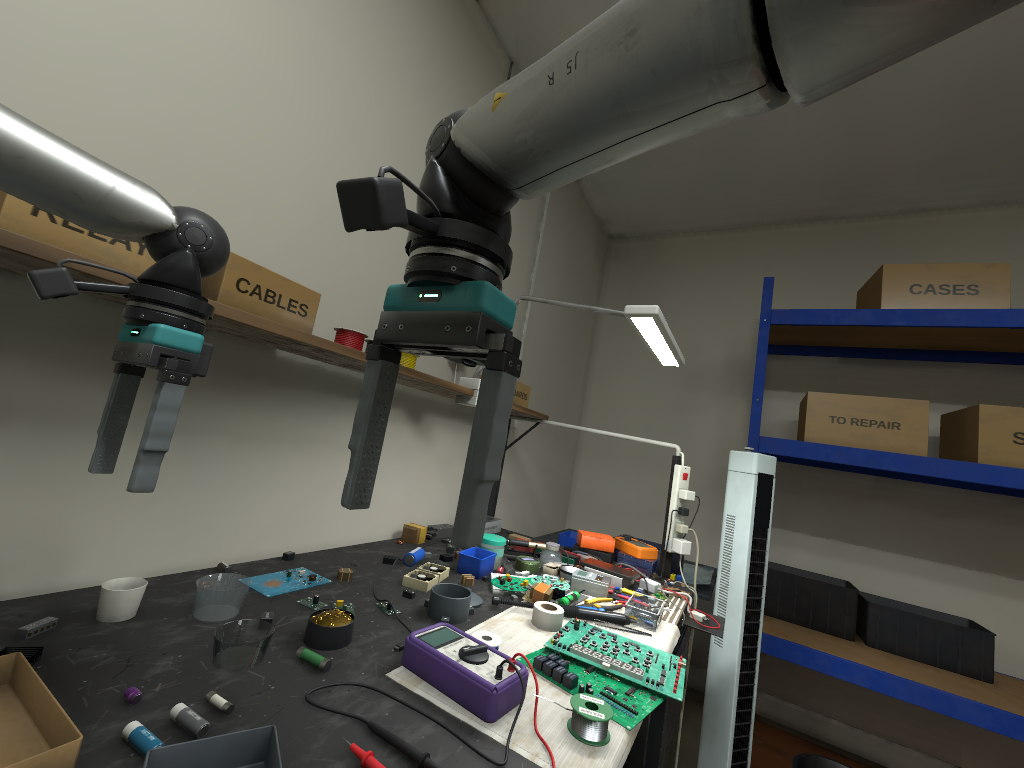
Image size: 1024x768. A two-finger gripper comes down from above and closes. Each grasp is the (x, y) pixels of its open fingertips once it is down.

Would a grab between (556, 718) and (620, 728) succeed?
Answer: Yes

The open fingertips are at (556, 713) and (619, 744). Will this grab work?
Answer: Yes

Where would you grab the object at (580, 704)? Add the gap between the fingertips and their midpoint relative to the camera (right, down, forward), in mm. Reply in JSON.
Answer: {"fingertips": [[559, 715], [618, 736]], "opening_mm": 76, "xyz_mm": [99, 442, 548]}

